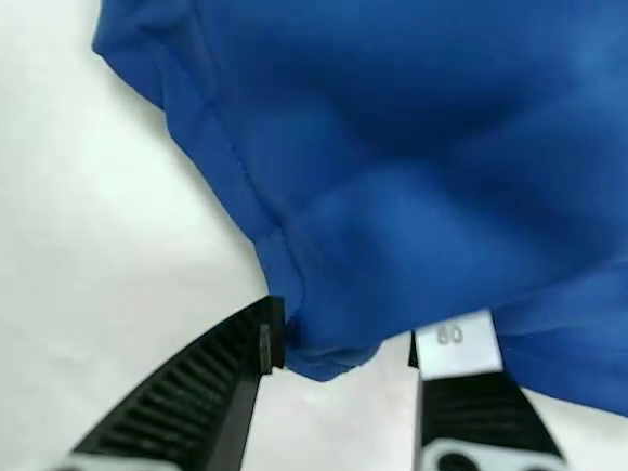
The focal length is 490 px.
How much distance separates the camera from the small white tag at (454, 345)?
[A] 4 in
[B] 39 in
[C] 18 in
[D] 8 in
A
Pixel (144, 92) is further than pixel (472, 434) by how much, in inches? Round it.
2 in
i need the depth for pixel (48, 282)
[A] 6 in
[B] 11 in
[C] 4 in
A
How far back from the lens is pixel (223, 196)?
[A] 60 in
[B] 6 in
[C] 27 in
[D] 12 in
B
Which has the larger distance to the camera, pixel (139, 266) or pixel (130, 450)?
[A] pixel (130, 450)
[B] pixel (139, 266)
B
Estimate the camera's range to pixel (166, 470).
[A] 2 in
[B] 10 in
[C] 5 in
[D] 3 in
D
